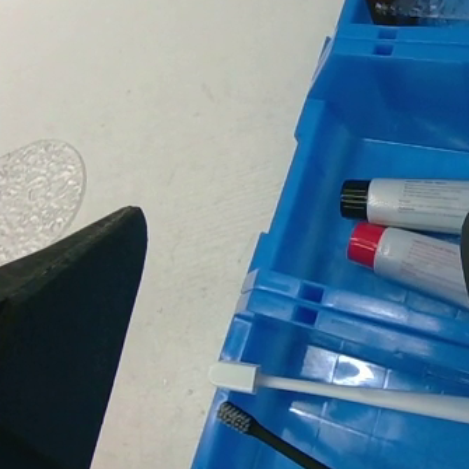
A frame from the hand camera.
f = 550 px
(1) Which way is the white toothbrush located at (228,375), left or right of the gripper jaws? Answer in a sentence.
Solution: In the photo, the white toothbrush located at (228,375) is found to the left of the gripper.
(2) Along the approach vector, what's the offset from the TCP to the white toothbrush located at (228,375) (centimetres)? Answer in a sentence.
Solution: The along-axis distance from the fingertips to the white toothbrush located at (228,375) works out to 1.9 centimetres.
